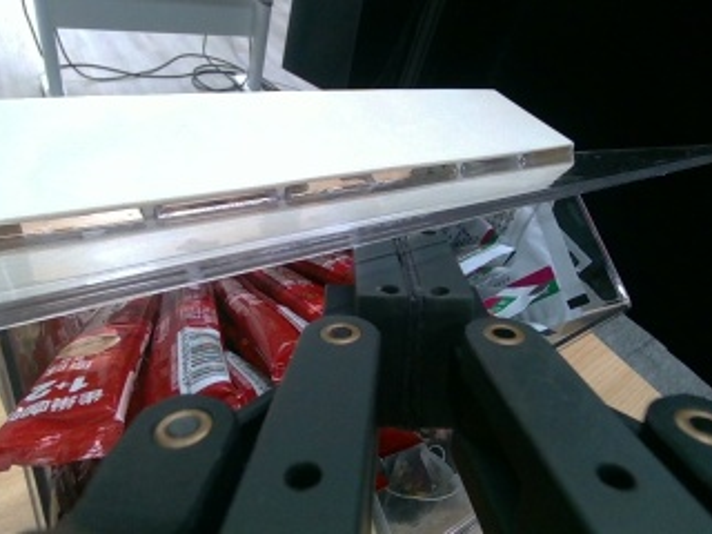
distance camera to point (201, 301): 15.8 cm.
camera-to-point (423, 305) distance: 8.7 cm.
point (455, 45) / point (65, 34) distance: 172.6 cm.
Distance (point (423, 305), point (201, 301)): 9.5 cm.
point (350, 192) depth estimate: 18.1 cm.
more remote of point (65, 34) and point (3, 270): Point (65, 34).
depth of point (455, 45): 133.4 cm.
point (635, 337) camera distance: 151.1 cm.
